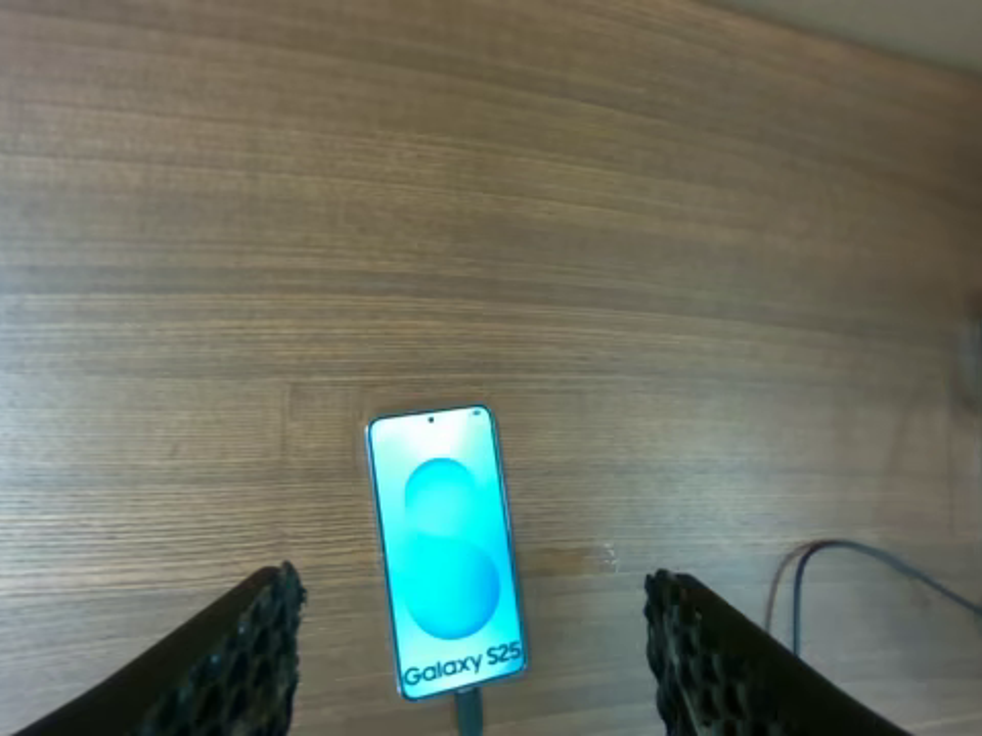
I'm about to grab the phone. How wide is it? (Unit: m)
0.066 m
